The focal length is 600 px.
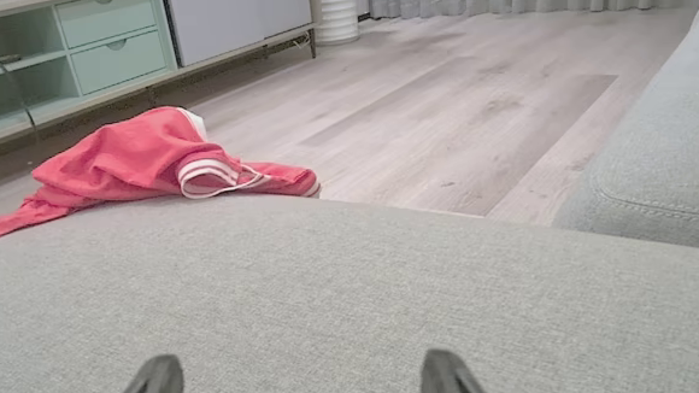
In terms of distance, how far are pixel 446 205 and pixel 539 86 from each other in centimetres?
100.9

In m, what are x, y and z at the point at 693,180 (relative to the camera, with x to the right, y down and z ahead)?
(0.286, -0.011, 0.531)

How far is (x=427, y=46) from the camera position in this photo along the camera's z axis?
3.12 metres

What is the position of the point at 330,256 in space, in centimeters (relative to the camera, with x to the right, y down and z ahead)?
(-1.2, 3.8, 38.6)

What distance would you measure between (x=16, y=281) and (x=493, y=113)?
5.717 ft

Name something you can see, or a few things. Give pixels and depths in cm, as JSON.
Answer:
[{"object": "low cabinet", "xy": [64, 52], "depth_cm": 201.2}]

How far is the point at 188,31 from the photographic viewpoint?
2446mm

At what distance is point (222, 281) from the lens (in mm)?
365

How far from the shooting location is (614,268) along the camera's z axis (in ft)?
1.13

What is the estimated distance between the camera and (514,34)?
10.287 feet

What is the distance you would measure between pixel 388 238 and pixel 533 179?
44.83 inches

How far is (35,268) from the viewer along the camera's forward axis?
426 mm

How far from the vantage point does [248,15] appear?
2.75 metres

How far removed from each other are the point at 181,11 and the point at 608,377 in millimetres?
2412

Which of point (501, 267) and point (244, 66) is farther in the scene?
point (244, 66)

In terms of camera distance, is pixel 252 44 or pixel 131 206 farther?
pixel 252 44

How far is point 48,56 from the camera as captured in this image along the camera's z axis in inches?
77.28

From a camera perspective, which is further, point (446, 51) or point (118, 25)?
point (446, 51)
